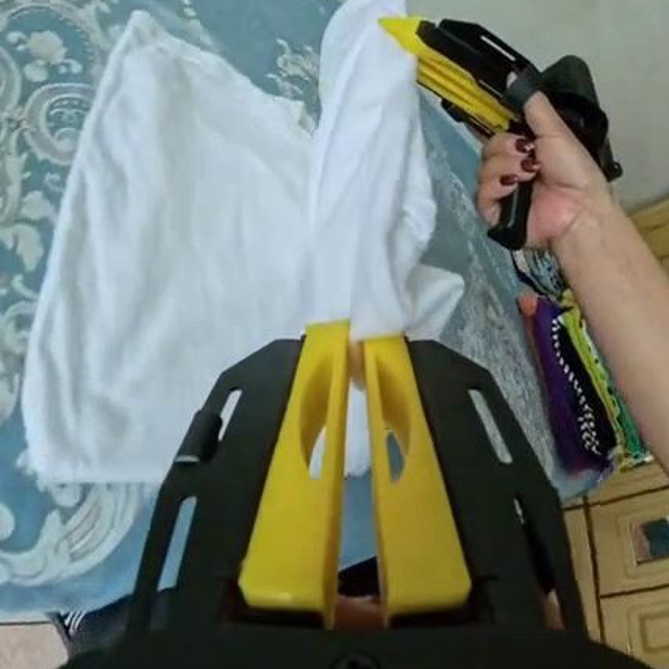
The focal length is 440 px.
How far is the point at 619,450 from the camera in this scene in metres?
0.81

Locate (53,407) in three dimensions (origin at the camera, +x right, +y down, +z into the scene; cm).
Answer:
(-14.2, 3.6, 19.4)

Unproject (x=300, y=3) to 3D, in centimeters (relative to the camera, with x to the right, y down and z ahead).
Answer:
(-6.5, -58.4, 65.1)

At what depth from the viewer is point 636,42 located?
90.0 cm

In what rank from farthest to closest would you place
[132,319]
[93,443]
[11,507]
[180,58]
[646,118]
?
[646,118] → [180,58] → [132,319] → [93,443] → [11,507]

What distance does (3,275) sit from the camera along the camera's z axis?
200 mm

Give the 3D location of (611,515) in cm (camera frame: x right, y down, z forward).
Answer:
(112.6, 73.4, 147.9)

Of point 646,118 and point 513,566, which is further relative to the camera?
point 646,118

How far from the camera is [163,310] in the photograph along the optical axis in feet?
0.88

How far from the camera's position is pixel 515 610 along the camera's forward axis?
0.06 metres

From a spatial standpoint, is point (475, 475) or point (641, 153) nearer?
point (475, 475)

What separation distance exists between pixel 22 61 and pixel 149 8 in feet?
0.62

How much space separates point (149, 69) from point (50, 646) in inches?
31.34

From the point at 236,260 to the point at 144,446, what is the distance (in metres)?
0.17

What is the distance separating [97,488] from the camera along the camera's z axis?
0.640 ft

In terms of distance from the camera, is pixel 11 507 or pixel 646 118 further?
pixel 646 118

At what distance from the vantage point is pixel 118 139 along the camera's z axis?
0.919 ft

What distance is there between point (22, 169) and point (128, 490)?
204 millimetres

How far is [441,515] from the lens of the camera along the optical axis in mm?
71

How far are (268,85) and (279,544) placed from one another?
1.777 feet

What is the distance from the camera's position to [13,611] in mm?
164

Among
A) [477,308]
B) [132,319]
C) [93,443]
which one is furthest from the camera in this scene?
[477,308]

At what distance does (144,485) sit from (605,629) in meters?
1.99
